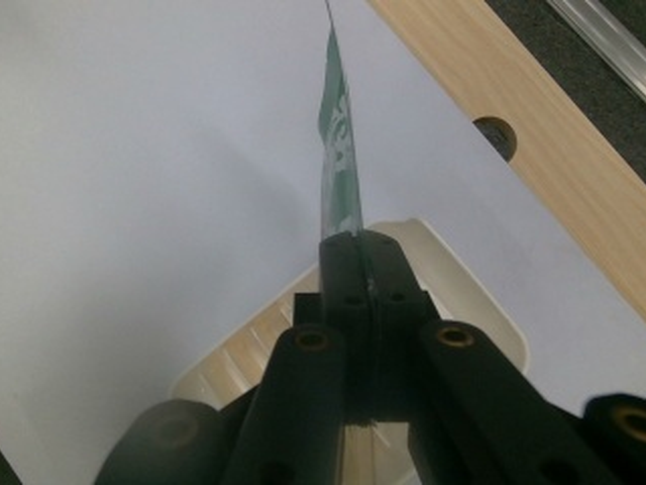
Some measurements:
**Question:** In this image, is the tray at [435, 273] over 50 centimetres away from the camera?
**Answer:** No

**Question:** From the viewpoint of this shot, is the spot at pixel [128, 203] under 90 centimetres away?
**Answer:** Yes

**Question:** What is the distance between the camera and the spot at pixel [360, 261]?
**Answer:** About 10.7 centimetres

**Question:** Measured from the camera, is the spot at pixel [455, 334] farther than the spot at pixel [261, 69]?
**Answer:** No

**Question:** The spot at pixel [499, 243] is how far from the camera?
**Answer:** About 37.5 centimetres

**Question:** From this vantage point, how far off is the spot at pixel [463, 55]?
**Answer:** About 41.2 centimetres

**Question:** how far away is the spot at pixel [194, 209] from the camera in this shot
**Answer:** About 38.7 centimetres

